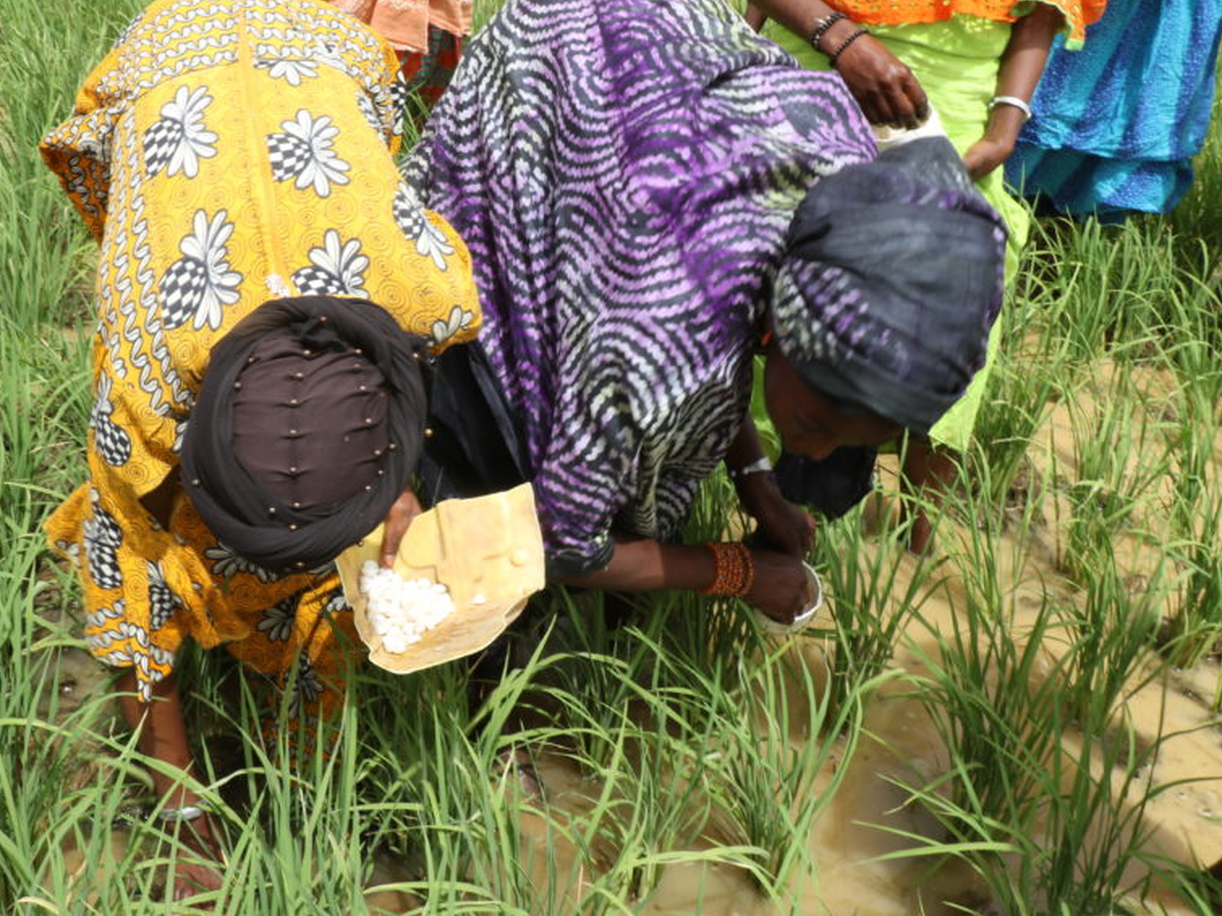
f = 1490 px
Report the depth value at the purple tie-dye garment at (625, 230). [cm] Depth: 166cm.
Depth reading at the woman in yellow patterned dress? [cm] Estimated at 160cm.
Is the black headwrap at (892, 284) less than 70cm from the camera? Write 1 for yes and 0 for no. 0
